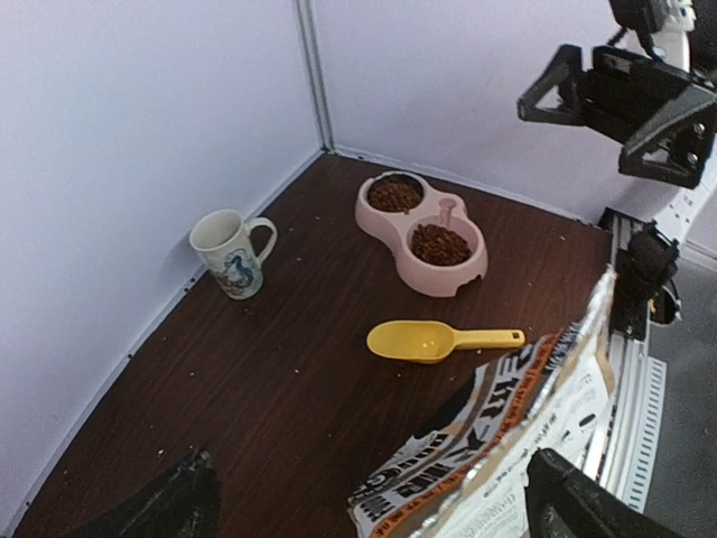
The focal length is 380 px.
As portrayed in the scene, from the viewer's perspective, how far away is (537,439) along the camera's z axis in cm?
21.2

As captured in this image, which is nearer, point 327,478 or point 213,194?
point 327,478

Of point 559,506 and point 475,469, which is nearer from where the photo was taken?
point 559,506

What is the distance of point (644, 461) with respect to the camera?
387 mm

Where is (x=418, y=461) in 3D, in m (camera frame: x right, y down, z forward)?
(0.043, 0.154, 0.293)

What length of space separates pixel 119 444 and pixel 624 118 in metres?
0.749

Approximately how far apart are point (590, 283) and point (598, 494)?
63.3 cm

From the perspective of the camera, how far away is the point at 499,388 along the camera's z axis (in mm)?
286

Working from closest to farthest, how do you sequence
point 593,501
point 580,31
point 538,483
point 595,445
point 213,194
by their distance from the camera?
point 593,501 → point 538,483 → point 595,445 → point 580,31 → point 213,194

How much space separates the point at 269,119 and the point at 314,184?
0.591 ft

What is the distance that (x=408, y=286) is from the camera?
0.624 meters

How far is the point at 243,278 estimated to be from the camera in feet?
1.962

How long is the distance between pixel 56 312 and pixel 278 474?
42.2 centimetres

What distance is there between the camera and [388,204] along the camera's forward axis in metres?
0.688

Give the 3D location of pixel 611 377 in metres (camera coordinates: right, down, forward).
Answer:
(0.216, 0.086, 0.279)

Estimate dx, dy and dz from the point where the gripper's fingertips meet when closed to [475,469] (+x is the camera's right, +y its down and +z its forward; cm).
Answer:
(5.1, 3.9, 6.9)

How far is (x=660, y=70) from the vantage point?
16.2 cm

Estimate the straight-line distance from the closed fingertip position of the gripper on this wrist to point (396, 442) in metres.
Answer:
0.405

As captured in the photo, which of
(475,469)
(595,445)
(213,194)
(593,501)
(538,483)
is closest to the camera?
(593,501)

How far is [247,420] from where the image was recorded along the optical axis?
1.634ft

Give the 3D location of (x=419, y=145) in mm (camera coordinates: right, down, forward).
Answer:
(121, -316, 837)

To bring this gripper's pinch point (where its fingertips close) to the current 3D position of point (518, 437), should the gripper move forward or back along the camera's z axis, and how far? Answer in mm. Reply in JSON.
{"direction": "forward", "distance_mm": 89}

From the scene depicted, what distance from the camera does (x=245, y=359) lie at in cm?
56.4

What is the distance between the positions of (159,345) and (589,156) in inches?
35.13

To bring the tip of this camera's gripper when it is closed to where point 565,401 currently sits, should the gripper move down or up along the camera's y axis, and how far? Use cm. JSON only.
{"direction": "down", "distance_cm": 3.2}

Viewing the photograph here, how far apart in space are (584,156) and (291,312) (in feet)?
2.095

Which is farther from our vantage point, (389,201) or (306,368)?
(389,201)
